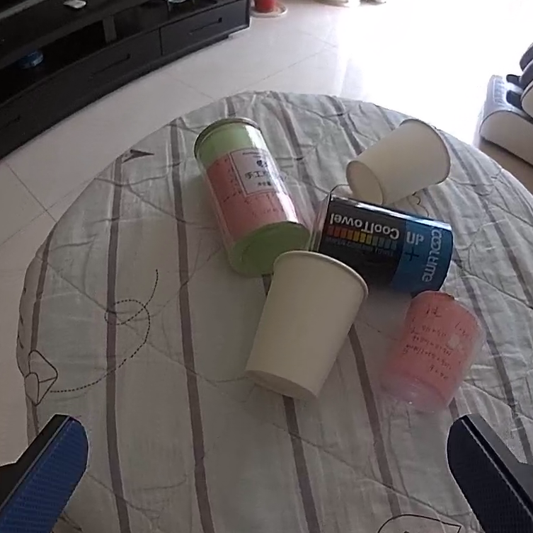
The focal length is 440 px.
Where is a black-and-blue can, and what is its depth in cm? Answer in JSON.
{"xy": [393, 250], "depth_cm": 32.4}
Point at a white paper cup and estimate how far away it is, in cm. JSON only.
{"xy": [315, 297], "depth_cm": 28.9}
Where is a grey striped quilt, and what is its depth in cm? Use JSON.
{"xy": [291, 527], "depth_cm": 26.3}
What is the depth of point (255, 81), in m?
1.68
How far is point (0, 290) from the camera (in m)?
1.12
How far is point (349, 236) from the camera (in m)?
0.33
